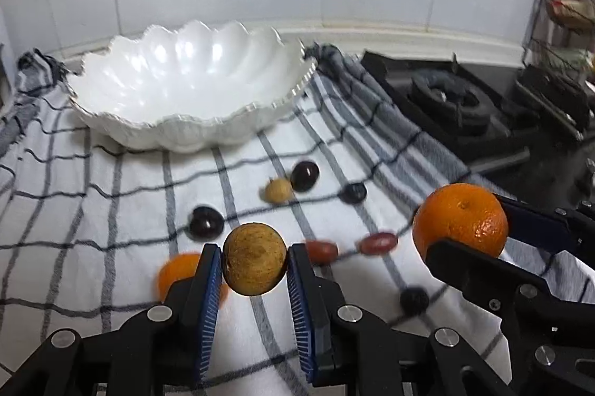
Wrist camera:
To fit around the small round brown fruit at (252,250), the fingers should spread 2cm.
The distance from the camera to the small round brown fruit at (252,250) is 11cm.
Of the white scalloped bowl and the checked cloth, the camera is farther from the white scalloped bowl.
